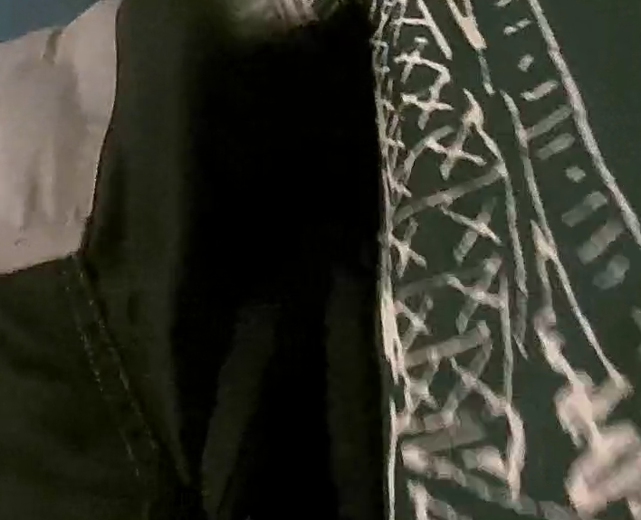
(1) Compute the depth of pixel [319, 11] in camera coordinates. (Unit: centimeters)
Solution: Approximately 15.9 cm.
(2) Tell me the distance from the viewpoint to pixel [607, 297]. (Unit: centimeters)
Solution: Approximately 8.7 cm.
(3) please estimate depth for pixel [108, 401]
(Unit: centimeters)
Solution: Approximately 14.1 cm.
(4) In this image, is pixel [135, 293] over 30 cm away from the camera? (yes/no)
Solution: No.
